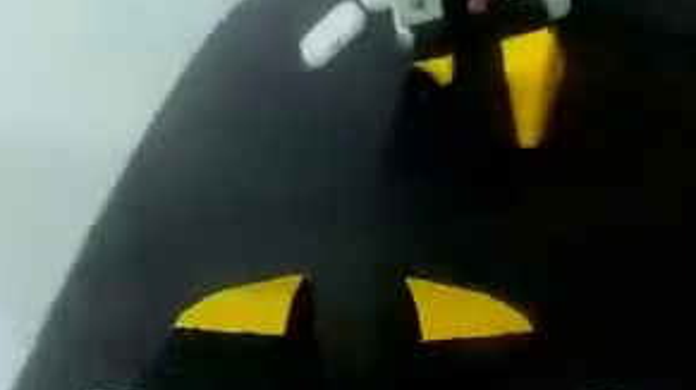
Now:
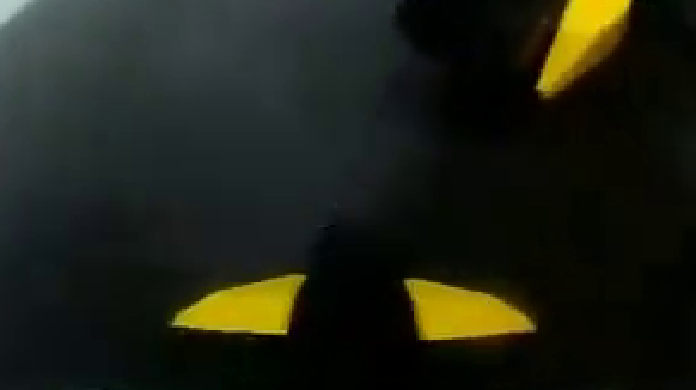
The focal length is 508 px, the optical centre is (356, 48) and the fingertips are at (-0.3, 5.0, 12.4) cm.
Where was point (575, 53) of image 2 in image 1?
[534, 100]
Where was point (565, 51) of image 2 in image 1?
[524, 103]
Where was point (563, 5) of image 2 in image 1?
[501, 68]
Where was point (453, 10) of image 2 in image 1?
[425, 134]
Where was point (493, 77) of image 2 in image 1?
[488, 153]
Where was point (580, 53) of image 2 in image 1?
[538, 98]
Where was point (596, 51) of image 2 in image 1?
[550, 87]
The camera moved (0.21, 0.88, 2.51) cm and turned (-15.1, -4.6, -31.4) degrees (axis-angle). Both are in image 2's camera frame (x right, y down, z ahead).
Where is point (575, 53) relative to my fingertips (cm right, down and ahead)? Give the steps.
Match in image 1: (534, 100)
Lens distortion: too large to triangulate
Depth ≈ 17.0 cm
Right of the camera ≈ 7.8 cm
Down from the camera ≈ 0.2 cm
Offset = (right, down, depth) - fingertips = (7.8, 0.2, 17.0) - (-0.3, 5.0, 12.4) = (8.1, -4.8, 4.6) cm
Would closing now pinch that exact spot? no
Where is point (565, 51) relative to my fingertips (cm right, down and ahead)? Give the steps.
Match in image 1: (524, 103)
Lens distortion: too large to triangulate
Depth ≈ 17.2 cm
Right of the camera ≈ 7.5 cm
Down from the camera ≈ 0.1 cm
Offset = (right, down, depth) - fingertips = (7.5, 0.1, 17.2) - (-0.3, 5.0, 12.4) = (7.8, -4.9, 4.8) cm
Would closing now pinch that exact spot? no
